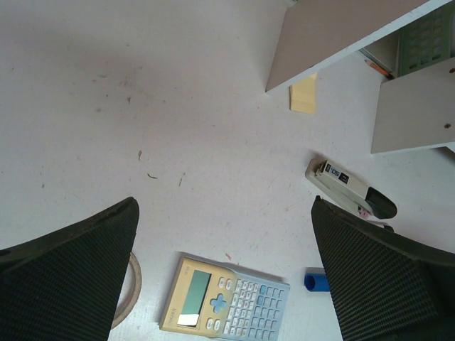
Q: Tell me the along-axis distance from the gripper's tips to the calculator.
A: 0.8 centimeters
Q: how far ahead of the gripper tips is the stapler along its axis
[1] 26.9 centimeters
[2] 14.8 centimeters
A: 2
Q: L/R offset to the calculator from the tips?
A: left: 1.0 centimeters
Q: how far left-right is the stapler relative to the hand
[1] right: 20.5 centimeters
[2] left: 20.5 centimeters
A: 1
